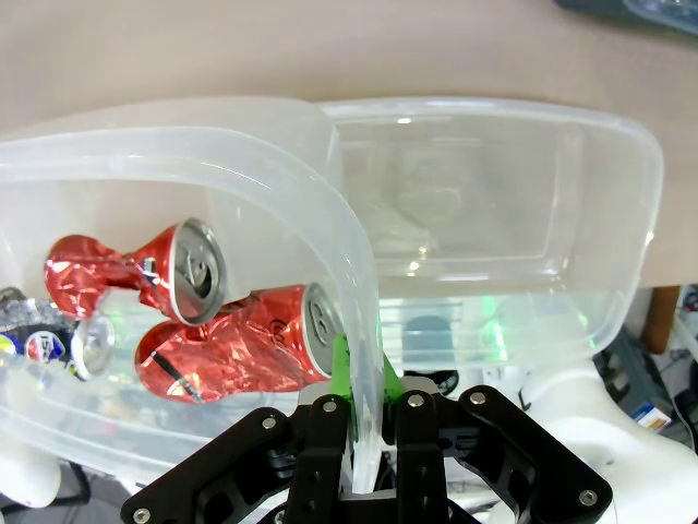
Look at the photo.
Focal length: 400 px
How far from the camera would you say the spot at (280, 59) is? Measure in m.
roughly 0.294 m
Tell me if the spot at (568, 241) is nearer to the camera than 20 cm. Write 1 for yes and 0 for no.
0
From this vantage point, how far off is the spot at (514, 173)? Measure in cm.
roughly 32.6 cm
